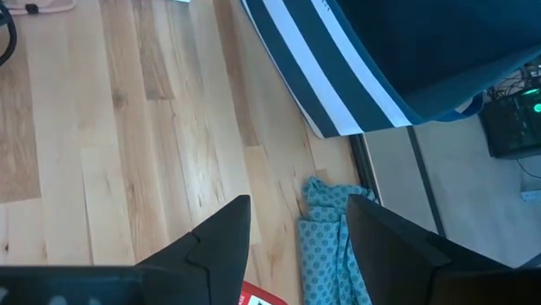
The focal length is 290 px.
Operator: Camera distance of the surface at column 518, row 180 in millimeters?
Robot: 2658
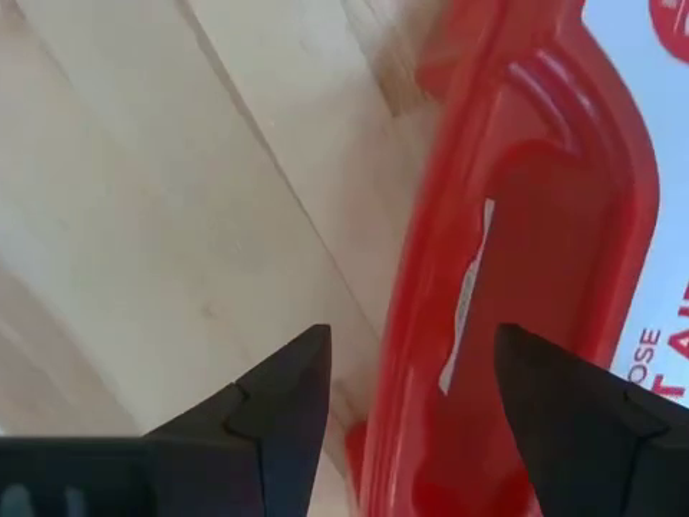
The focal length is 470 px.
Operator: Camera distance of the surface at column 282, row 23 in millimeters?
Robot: 158
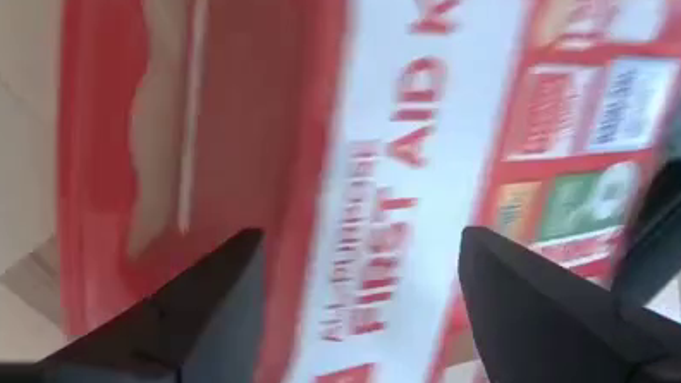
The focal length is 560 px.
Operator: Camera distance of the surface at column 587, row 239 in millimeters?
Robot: 181
